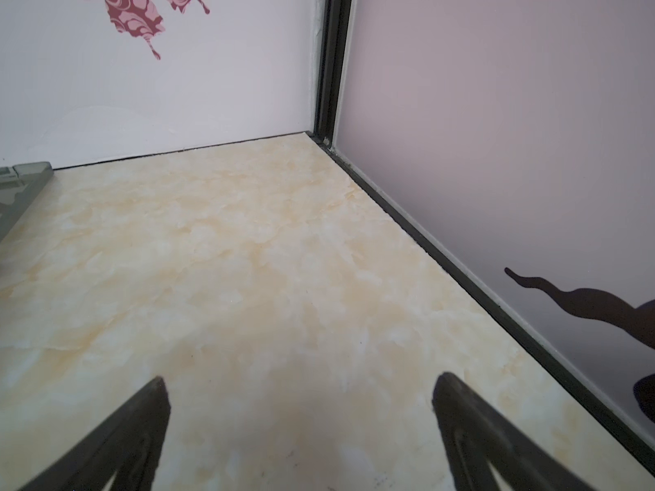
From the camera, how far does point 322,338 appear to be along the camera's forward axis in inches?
8.76

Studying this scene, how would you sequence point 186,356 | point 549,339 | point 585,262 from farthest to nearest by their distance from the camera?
point 549,339 → point 585,262 → point 186,356

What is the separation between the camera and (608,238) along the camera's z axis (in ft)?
0.79

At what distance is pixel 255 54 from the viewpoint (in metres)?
0.41

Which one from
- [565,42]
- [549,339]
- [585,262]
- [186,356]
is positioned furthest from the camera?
[549,339]

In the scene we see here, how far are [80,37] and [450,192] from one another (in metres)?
0.49

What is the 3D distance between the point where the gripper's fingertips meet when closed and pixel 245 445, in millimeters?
107

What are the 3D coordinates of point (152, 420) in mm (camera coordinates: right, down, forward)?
(-55, 51, 83)

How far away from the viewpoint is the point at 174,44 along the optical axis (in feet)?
1.17

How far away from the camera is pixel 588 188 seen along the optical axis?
240 mm

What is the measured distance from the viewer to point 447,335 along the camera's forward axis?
0.24 metres

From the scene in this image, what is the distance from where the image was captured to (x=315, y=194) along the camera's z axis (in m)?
0.36

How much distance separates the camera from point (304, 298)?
0.806 feet

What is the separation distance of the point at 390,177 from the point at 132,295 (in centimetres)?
35.6

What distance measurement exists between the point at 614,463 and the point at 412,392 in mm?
121

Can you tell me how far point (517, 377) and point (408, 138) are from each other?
0.28 meters

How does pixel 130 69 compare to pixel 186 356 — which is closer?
pixel 186 356

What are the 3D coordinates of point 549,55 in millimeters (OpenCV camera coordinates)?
(179, -145, 236)

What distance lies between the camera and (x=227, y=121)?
0.44 meters

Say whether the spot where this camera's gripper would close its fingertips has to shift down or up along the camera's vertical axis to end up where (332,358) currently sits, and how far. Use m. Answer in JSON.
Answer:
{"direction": "down", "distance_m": 0.033}

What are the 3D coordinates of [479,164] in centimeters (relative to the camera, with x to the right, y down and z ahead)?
(16.1, -8.2, 30.9)

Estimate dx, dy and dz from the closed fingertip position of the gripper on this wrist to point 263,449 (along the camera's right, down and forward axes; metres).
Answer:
(-0.030, 0.069, 0.073)

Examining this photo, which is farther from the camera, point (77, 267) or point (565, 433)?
point (77, 267)

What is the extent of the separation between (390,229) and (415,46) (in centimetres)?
21.1

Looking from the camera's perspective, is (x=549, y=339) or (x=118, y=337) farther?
(x=549, y=339)

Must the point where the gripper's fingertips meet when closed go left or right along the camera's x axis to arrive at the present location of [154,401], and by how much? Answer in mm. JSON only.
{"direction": "left", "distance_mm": 44}

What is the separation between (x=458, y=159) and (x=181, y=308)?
12.70 inches
